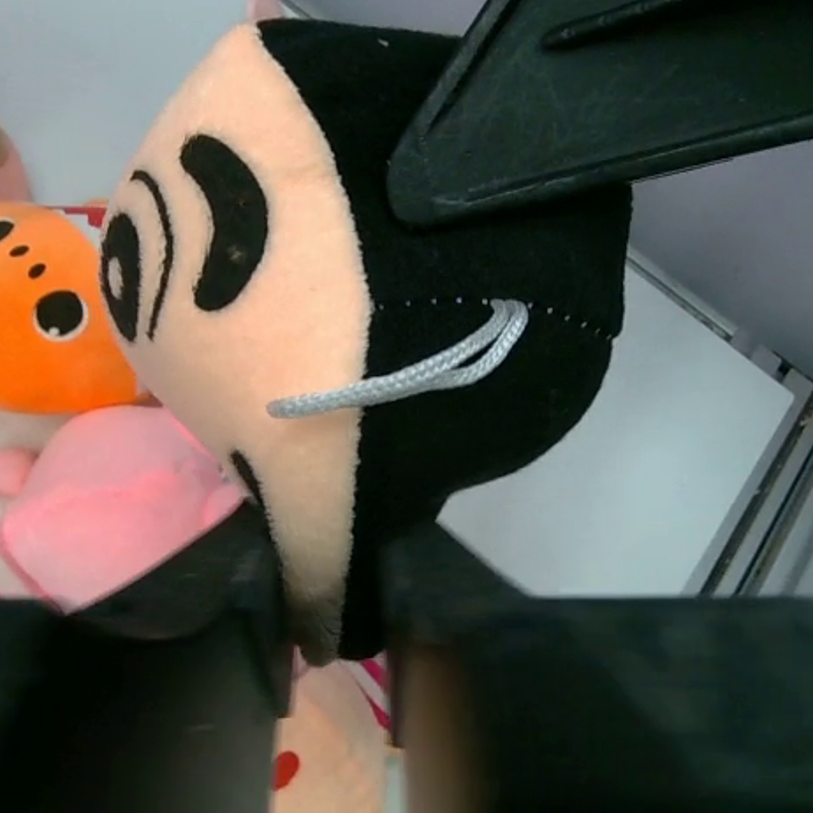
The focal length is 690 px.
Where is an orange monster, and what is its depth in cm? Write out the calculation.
Location: (16, 321)
Endpoints: (10, 203), (10, 410)
Size in the image = 410 − 203 = 207 px
True size ≈ 9.9 cm
Distance = focal length × true size / size in the image = 690 × 9.9 / 207 = 33.0 cm
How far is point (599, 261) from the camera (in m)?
0.112
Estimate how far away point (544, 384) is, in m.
0.111
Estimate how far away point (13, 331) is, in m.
0.307
